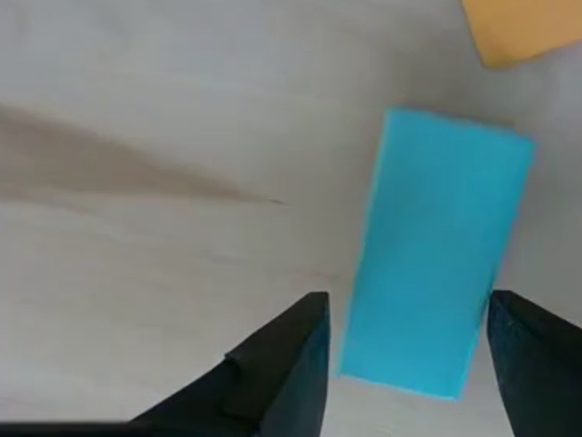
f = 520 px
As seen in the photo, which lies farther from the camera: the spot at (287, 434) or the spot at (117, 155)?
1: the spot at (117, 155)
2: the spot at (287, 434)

1

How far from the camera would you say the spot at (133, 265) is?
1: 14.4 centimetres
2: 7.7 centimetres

1

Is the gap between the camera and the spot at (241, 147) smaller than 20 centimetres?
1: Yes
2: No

1

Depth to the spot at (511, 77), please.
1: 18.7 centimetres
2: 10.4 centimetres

2

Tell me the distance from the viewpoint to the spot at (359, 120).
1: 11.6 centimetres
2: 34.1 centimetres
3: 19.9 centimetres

1

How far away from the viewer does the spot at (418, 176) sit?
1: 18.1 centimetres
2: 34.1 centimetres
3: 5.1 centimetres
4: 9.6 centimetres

4

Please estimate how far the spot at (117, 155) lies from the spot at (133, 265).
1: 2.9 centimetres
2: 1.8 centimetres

1

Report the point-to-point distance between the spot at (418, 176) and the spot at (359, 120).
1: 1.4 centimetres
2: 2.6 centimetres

2

